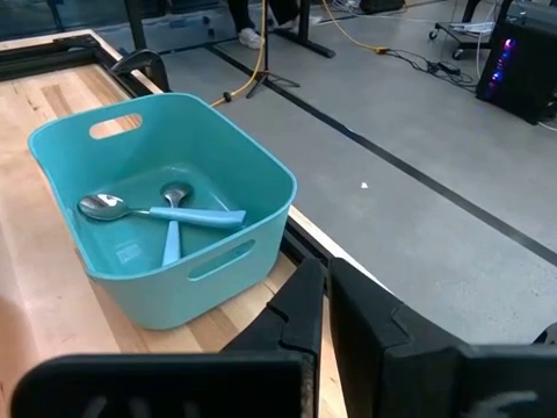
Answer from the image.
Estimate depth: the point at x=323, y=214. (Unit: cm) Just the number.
162.1
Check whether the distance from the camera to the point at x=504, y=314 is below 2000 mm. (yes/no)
Yes.
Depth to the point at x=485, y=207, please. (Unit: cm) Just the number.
167.2
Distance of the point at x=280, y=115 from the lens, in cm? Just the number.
229.7
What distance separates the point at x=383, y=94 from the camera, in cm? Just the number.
255.3
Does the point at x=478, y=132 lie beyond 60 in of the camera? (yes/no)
Yes.
